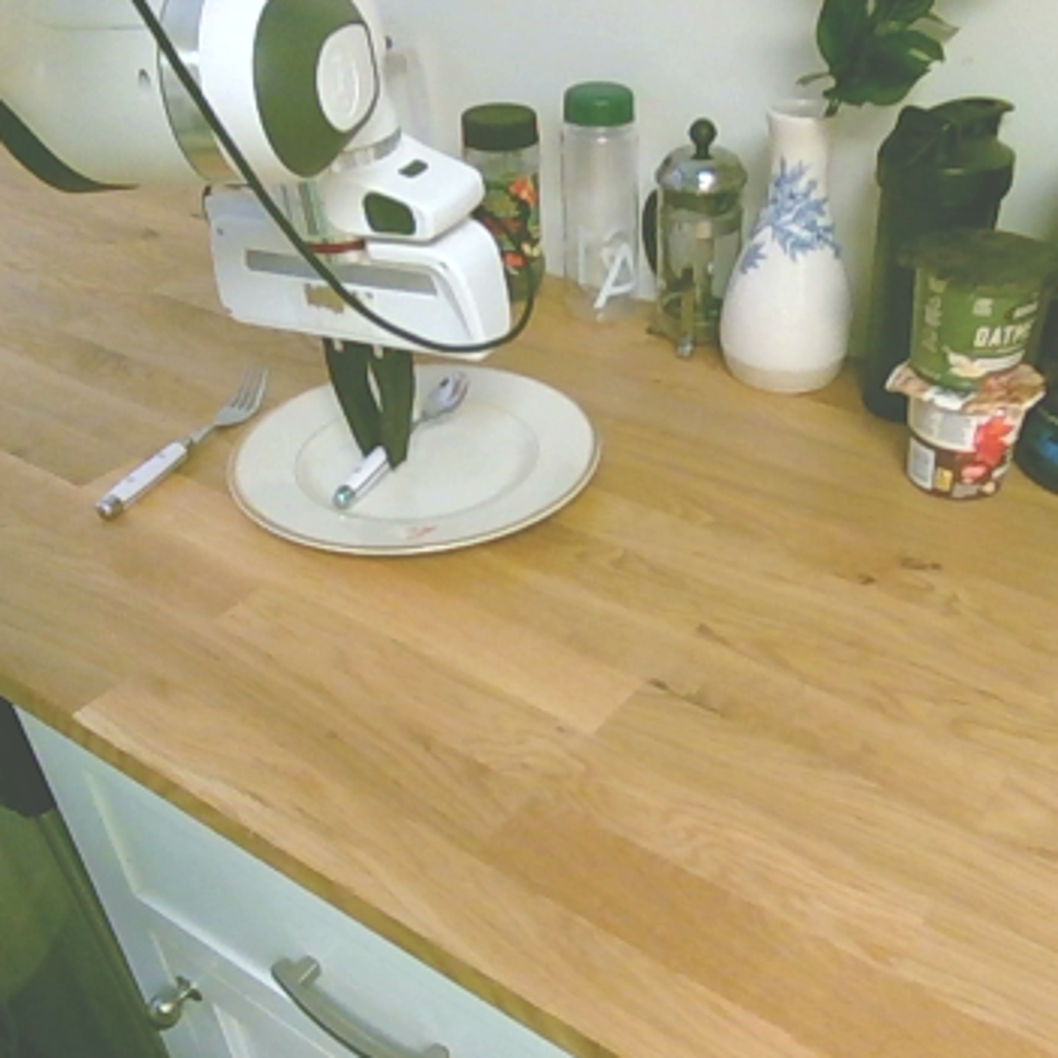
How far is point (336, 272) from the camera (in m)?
0.727
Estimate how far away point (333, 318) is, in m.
0.747
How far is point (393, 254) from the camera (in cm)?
68.6
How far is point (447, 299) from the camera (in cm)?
70.2
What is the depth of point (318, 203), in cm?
66.9
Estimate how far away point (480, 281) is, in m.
0.698
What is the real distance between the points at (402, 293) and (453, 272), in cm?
4.8
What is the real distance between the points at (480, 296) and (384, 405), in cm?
12.3
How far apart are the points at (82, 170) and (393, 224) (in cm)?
15.9
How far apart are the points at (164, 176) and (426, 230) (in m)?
0.139
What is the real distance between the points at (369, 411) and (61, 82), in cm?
28.4
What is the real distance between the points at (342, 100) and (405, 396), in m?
0.236
